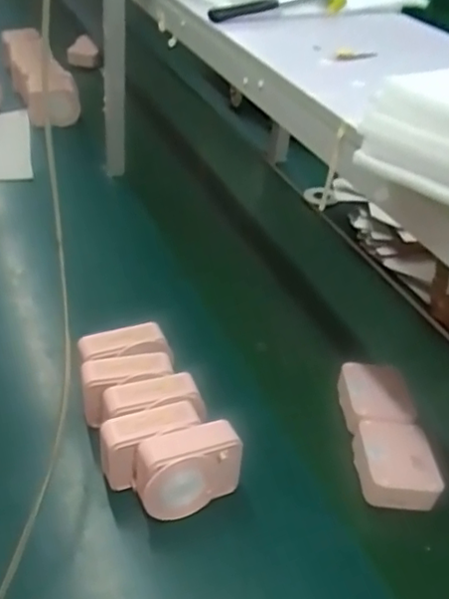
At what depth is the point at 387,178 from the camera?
56.8cm

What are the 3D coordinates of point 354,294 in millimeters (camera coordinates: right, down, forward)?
(276, -11, 1332)

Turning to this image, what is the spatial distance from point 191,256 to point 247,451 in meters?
0.586

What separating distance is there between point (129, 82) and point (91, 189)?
445 mm

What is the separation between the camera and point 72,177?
1433 mm

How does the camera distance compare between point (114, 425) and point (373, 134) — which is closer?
point (373, 134)

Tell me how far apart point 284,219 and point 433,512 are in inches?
32.13

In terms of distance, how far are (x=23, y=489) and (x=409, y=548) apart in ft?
1.652

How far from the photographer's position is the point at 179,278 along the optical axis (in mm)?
1327

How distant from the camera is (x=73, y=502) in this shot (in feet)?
2.608

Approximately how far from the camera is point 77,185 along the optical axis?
141.4cm

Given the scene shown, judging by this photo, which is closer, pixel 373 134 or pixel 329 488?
pixel 373 134

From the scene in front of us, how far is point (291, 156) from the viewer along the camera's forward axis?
1583mm

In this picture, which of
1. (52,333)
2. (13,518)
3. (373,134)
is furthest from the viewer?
(52,333)

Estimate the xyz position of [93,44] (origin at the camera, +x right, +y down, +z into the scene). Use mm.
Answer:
(-402, -781, 1992)

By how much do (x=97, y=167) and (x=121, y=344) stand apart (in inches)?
27.56

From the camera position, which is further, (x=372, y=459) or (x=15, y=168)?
(x=15, y=168)

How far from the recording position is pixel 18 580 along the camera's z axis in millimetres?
742

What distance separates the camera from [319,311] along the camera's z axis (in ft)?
4.388

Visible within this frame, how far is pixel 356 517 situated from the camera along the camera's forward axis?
2.627 feet

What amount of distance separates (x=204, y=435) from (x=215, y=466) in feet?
0.132

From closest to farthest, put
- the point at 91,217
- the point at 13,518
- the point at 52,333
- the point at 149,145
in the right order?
the point at 13,518
the point at 52,333
the point at 91,217
the point at 149,145

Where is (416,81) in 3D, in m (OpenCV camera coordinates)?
(0.173, -0.195, 0.577)
